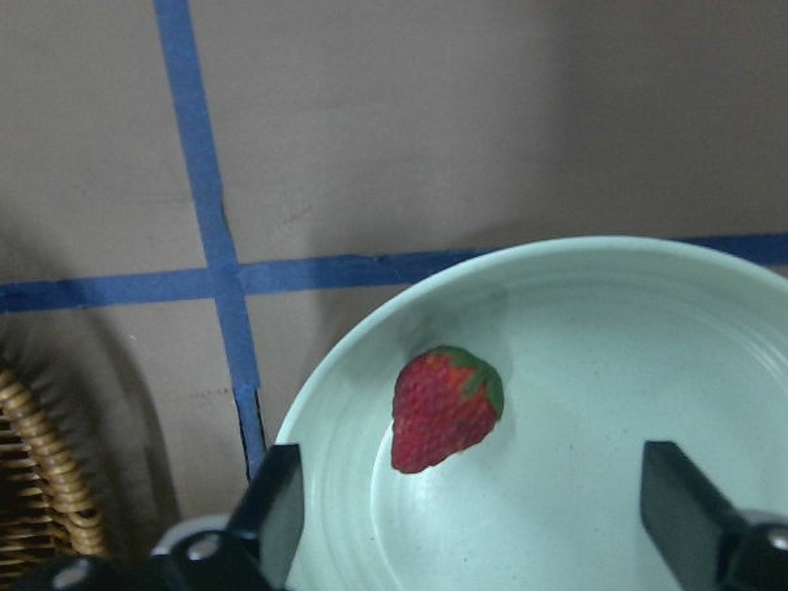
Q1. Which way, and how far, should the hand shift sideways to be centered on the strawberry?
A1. Taken left-right from the claw, the strawberry is located 0.006 m left.

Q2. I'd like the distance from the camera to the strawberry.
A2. The strawberry has a depth from the camera of 0.178 m.

